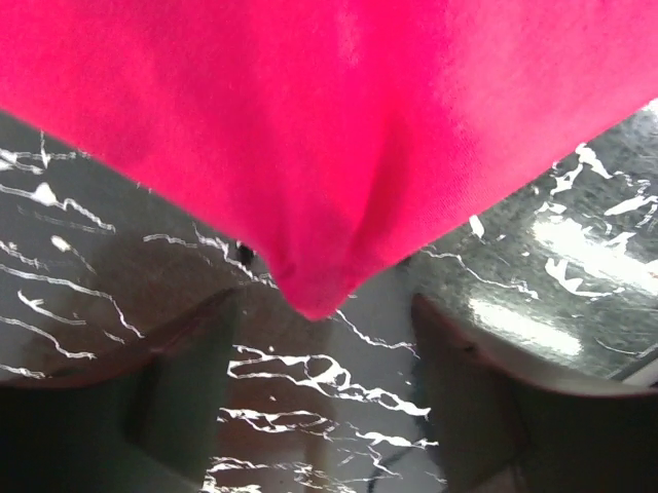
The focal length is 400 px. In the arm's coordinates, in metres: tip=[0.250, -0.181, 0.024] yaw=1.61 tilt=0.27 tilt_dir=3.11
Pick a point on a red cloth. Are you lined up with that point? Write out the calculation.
Red cloth: pixel (334, 133)
Going straight down, the gripper lands at: (325, 292)
Error right in the picture ≈ 0.002 m
Error up in the picture ≈ 0.061 m
Picture right, in the arm's axes = (cos(yaw), sin(yaw)) = (cos(1.61), sin(1.61)) = (-0.039, 0.999)
Picture up, in the arm's axes = (-sin(yaw), cos(yaw)) = (-0.999, -0.039)
Move = error right × picture right + error up × picture up = 0.002 × (-0.039, 0.999) + 0.061 × (-0.999, -0.039) = (-0.061, 0.000) m
New position = tip + move = (0.250, -0.181) + (-0.061, 0.000) = (0.189, -0.181) m
Distance to move = √((-0.061)² + 0.000²) = 0.061 m
Lined up (within 0.02 m)? 0.061 ≥ 0.02, so no
